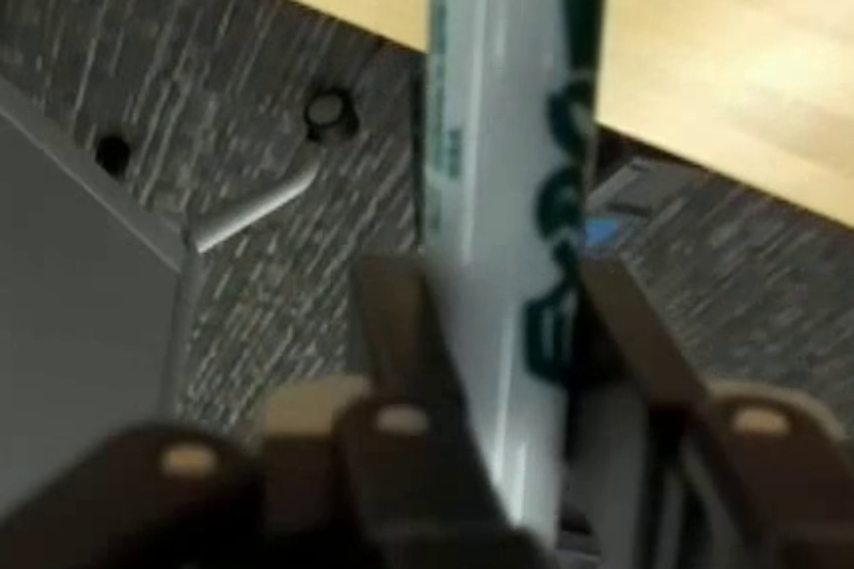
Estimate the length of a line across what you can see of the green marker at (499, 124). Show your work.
Actual size ≈ 1.7 cm
Opposite edges: (425, 119), (594, 132)
Size in the image = √((594 − 425)² + (132 − 119)²) = 169 px
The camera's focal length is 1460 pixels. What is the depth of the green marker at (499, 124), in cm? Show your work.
Distance from the camera = focal length × actual size ÷ size in the image = 1460 × 1.7 ÷ 169 = 14.7 cm
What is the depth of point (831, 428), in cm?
12.8
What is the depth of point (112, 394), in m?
1.747
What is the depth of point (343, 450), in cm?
12.3
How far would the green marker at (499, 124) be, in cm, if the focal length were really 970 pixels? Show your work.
Distance from the camera = focal length × actual size ÷ size in the image = 970 × 1.7 ÷ 169 = 9.8 cm
